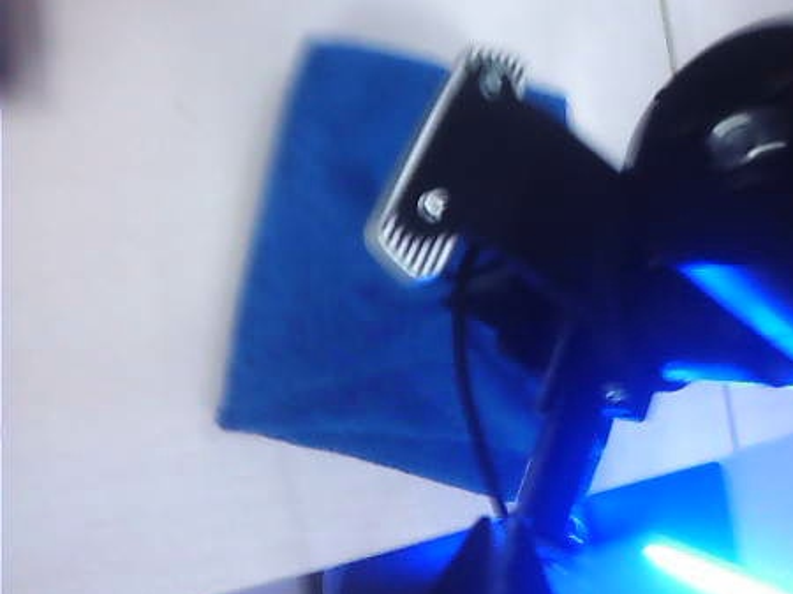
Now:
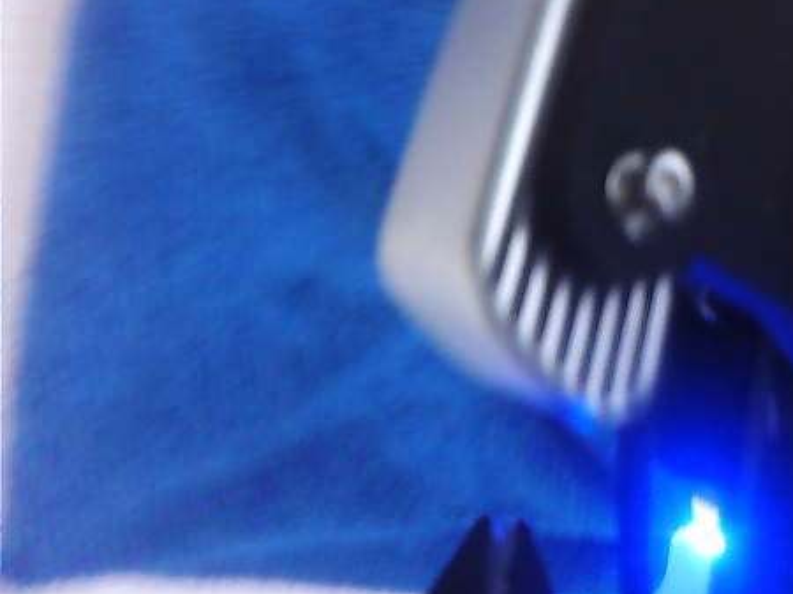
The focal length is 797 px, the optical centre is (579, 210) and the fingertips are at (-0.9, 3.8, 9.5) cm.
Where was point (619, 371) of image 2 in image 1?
[426, 266]
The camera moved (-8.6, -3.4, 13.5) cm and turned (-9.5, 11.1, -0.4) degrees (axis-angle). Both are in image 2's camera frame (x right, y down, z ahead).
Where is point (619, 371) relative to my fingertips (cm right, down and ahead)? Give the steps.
Match in image 1: (426, 266)
Lens distortion: small
Without the rotation = (426, 266) rotated by (9.5, -11.1, 0.4) degrees = (257, 131)
Disparity in x = 257 - 619 = -362 px
Pixels from centre = 257 - 579 = -322 px
Depth = (focal length × move right - pixels from centre × move ahead) / disparity = (797 × (-8.6) - (-322) × 13.5) / (-362) = (-6854.2 - (-4347)) / (-362) = -2507.2 / (-362) = 6.9 cm
Right of the camera = (x - centre x) × depth / focal length = (619 - 579) × 6.9 / 797 = 0.3 cm
Down from the camera = (y - centre y) × depth / focal length = (371 - 210) × 6.9 / 797 = 1.4 cm
From the fingertips = (right, down, depth) - fingertips = (0.3, 1.4, 6.9) - (-0.9, 3.8, 9.5) = (1.2, -2.4, -2.6) cm
Between the fingers? no
